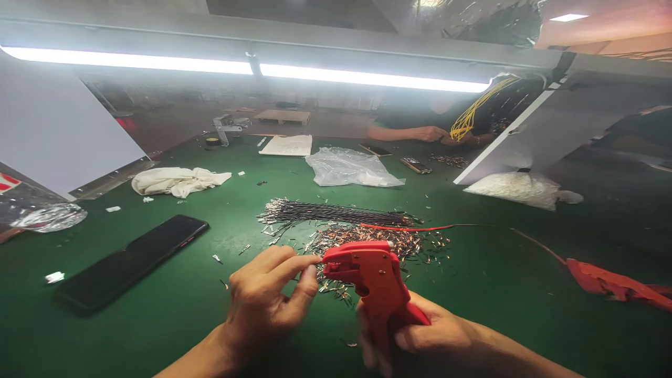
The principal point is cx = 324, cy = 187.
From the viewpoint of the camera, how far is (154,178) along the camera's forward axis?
1.223 feet

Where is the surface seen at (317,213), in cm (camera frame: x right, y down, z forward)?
(-1.6, 7.3, 35.7)

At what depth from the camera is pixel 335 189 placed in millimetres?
459

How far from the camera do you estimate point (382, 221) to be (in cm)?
35.2

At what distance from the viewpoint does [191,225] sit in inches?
12.14

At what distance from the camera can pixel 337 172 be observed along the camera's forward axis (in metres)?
0.491

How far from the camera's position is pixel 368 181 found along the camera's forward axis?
0.470m

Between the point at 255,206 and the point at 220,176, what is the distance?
0.588 feet

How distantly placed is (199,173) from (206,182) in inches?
1.55

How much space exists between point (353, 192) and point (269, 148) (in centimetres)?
41.4

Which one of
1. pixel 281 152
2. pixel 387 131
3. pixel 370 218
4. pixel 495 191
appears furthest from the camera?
pixel 387 131

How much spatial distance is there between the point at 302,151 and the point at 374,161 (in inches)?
10.78

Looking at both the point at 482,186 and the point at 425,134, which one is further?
the point at 425,134

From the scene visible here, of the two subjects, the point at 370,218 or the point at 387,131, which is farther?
the point at 387,131

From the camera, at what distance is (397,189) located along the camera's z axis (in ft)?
1.594

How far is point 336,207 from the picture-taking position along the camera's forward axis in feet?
1.237

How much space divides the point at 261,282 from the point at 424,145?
3.142 feet

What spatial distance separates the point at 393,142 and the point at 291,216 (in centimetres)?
78.0

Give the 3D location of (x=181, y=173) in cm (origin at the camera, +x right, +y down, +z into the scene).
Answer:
(-34.2, -4.4, 39.6)

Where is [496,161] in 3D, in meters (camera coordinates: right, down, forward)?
(0.475, -0.097, 0.457)

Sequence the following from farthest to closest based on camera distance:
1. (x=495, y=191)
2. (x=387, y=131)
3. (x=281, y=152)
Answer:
(x=387, y=131) > (x=281, y=152) > (x=495, y=191)

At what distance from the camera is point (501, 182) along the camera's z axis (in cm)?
44.6
